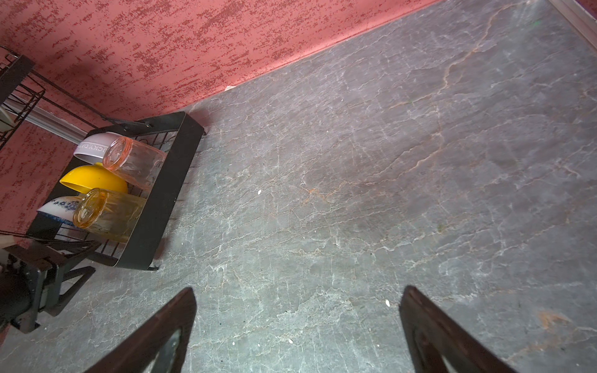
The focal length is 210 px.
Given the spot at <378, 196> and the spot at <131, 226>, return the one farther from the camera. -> The spot at <131, 226>.
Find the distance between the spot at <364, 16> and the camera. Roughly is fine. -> Approximately 16 inches.
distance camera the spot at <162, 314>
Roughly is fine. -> Approximately 3 inches.
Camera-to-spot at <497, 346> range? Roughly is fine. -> Approximately 7 inches.
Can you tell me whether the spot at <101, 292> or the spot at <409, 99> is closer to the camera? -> The spot at <409, 99>.
